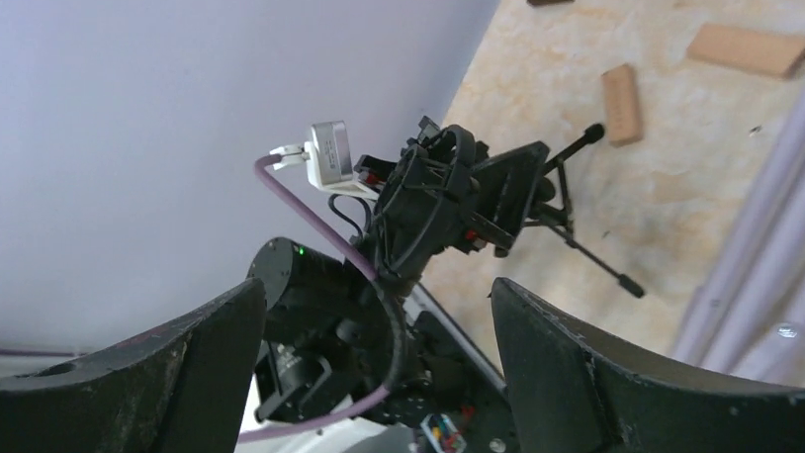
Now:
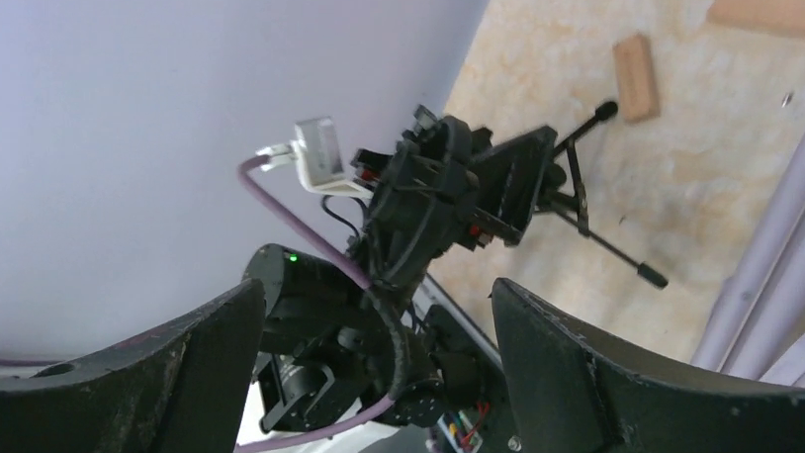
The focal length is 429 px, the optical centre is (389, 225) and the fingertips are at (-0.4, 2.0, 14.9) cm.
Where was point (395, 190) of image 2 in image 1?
[404, 188]
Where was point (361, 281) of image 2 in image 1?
[367, 272]
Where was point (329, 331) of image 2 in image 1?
[330, 324]
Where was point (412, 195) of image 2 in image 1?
[420, 194]
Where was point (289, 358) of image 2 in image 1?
[289, 348]
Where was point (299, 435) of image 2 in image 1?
[292, 426]
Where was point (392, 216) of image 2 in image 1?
[400, 212]
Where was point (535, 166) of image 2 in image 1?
[528, 178]
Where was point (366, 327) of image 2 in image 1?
[365, 321]
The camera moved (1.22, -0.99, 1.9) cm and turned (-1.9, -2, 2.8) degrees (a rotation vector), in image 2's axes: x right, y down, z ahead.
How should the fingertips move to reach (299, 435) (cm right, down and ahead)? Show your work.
Match in image 1: (292, 426)
Lens distortion: small
Corrected for the turn = (292, 426) rotated by (1.9, 2, -2.8) degrees = (318, 412)
Shift in y = 412 - 435 = -23 px
Pixels from centre = 412 - 225 = 187 px
Depth = (focal length · move down - pixels from centre · move ahead) / shift = (429 · (-0.99) - 187 · 1.9) / (-23) = (-424.71 - 355.3) / (-23) = -780.01 / (-23) = 33.9 cm
Right of the camera = (x - centre x) · depth / focal length = (299 - 389) · 33.9 / 429 = -7.1 cm
Down from the camera = (y - centre y) · depth / focal length = (435 - 225) · 33.9 / 429 = 16.6 cm
Offset = (right, down, depth) - fingertips = (-7.1, 16.6, 33.9) - (-0.4, 2.0, 14.9) = (-6.7, 14.6, 19.0) cm
Would closing now pinch that exact spot? no
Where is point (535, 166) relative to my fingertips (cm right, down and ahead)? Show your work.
Match in image 1: (528, 178)
Lens distortion: small
Corrected for the turn = (528, 178) rotated by (1.9, 2, -2.8) degrees = (543, 156)
Shift in y = 156 - 166 = -10 px
Pixels from centre = 156 - 225 = -69 px
Depth = (focal length · move down - pixels from centre · move ahead) / shift = (429 · (-0.99) - (-69) · 1.9) / (-10) = (-424.71 - (-131.1)) / (-10) = -293.61 / (-10) = 29.4 cm
Right of the camera = (x - centre x) · depth / focal length = (535 - 389) · 29.4 / 429 = 10.0 cm
Down from the camera = (y - centre y) · depth / focal length = (166 - 225) · 29.4 / 429 = -4.0 cm
Offset = (right, down, depth) - fingertips = (10.0, -4.0, 29.4) - (-0.4, 2.0, 14.9) = (10.4, -6.0, 14.5) cm
Would closing now pinch that exact spot? no
